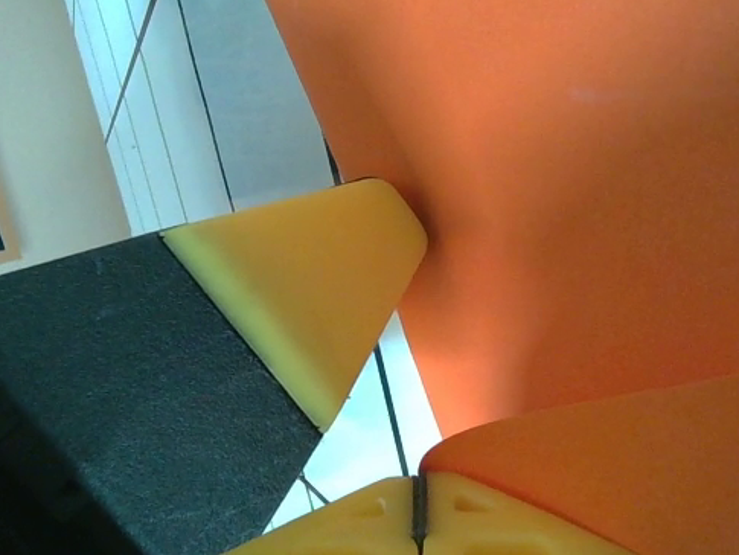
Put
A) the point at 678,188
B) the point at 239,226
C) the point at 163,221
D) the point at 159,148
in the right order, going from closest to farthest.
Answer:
the point at 678,188 < the point at 239,226 < the point at 159,148 < the point at 163,221

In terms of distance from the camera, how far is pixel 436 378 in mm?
119

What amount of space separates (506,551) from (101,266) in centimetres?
6.2

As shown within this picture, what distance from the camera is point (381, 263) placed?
0.096 m

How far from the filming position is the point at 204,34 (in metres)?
0.199

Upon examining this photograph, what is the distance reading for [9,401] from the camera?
3.26 inches

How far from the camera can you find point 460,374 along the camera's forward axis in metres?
0.110

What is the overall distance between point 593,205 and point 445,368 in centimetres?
5.1

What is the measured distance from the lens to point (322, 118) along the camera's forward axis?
0.433ft

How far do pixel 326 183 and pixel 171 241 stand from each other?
0.067 metres

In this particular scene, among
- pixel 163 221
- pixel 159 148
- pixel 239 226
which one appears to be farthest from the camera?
pixel 163 221

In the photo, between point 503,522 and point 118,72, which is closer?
point 503,522

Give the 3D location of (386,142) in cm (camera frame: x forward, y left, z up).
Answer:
(11.1, -0.3, 2.5)

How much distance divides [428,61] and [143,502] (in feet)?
0.251

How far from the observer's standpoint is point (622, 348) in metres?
0.075

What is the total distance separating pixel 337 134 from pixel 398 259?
0.041m

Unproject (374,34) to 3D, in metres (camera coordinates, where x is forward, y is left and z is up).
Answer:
(0.105, -0.001, 0.042)

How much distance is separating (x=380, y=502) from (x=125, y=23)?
12.39 inches

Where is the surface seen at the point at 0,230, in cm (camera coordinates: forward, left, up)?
(58.4, 34.5, 4.3)

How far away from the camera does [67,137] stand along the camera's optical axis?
59.7 cm

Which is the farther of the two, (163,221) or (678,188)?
(163,221)

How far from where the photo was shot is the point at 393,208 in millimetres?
102
